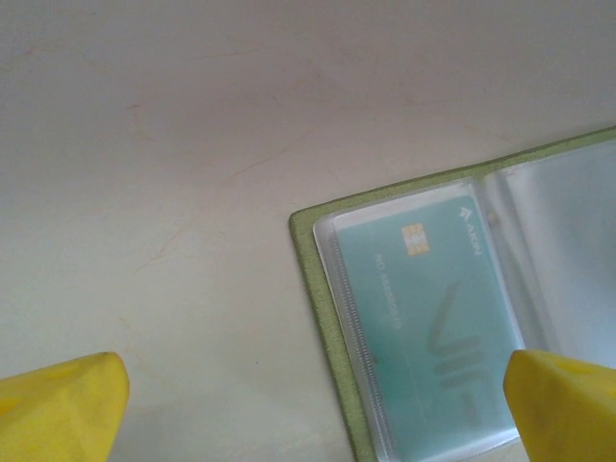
<question>How far does the camera sit from point (x=157, y=33)? Answer in a sentence.</question>
<answer>Point (x=157, y=33) appears at a camera distance of 14.6 cm.</answer>
<question>How far does the camera sit from the teal card at (x=423, y=319)? Answer in a sentence.</question>
<answer>Relative to the camera, the teal card at (x=423, y=319) sits at a depth of 14.0 cm.</answer>
<question>what is distance of point (x=437, y=349) to the camera
Answer in a sentence.</question>
<answer>From the viewpoint of this photo, point (x=437, y=349) is 13.9 cm away.</answer>
